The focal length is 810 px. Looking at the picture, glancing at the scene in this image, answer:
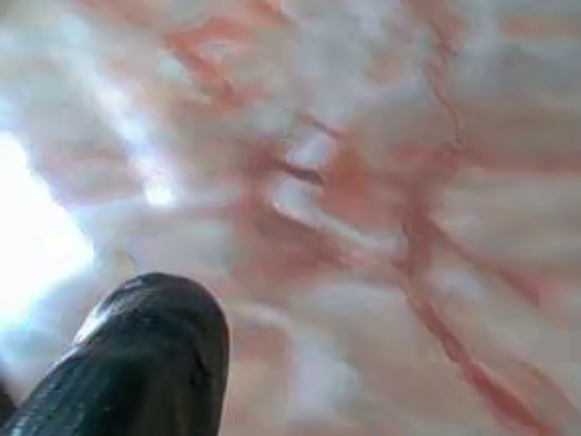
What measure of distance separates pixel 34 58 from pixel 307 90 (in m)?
0.175

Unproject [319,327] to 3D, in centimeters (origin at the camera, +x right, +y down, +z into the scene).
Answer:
(1.2, 4.4, 32.9)

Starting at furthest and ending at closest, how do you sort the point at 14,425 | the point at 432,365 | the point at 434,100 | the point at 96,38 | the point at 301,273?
the point at 96,38, the point at 434,100, the point at 301,273, the point at 432,365, the point at 14,425

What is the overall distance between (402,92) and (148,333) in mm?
354

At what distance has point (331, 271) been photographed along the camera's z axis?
34.8 cm

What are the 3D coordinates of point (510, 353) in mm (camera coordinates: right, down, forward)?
(84, 52, 301)

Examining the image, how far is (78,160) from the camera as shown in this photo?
0.435m

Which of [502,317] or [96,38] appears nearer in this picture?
[502,317]

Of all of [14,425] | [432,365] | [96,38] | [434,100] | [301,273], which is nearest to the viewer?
[14,425]

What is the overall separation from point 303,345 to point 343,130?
0.130 meters

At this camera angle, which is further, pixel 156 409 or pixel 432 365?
pixel 432 365

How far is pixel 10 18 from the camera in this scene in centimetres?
55.1

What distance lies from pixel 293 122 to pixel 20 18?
0.731 ft

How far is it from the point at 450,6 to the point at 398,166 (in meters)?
0.138

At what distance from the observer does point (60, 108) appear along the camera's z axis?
1.541ft

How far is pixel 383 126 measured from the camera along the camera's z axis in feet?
1.338

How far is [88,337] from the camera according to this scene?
9.0 cm

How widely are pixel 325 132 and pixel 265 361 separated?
137 millimetres

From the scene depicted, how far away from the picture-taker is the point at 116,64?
49.0 cm

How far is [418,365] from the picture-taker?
30.6cm

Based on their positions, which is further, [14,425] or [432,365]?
[432,365]

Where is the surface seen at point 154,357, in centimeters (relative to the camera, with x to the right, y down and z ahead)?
(-1.3, 1.4, 8.1)

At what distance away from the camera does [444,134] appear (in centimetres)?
39.6
